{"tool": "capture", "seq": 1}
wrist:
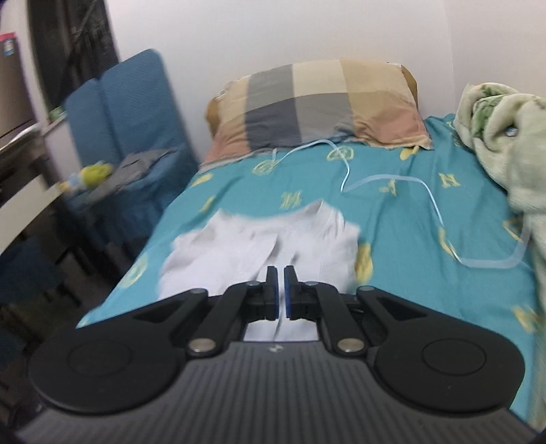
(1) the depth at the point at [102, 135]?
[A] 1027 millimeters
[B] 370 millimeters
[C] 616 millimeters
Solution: A
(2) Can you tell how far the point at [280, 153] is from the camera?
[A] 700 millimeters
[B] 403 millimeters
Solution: A
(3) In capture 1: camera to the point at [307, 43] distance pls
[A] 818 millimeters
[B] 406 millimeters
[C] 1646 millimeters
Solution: A
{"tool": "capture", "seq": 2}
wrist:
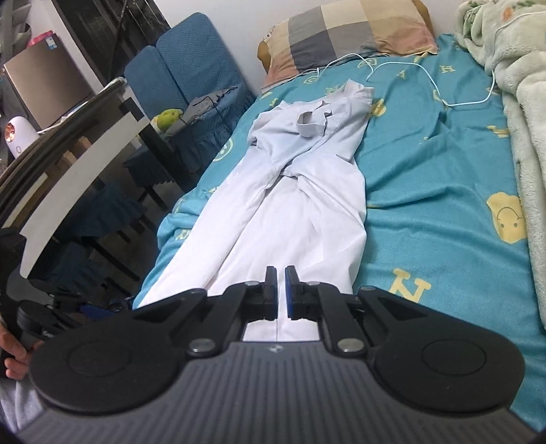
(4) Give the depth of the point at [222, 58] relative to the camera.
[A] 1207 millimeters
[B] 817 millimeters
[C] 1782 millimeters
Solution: A
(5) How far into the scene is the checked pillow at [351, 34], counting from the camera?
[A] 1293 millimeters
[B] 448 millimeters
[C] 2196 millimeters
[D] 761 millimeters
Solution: D
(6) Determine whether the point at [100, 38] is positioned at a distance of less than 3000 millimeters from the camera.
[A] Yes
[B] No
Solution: A
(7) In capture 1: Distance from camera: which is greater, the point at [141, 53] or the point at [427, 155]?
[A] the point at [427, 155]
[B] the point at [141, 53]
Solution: B
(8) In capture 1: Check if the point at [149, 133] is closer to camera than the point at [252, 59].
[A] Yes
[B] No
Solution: B
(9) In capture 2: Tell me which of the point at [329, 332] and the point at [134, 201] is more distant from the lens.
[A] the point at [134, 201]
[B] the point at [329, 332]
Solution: A
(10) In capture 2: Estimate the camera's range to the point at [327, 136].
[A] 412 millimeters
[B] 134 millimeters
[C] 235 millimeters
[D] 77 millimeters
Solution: A
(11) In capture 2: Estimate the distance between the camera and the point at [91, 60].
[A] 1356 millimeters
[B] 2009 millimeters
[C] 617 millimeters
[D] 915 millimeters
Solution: A
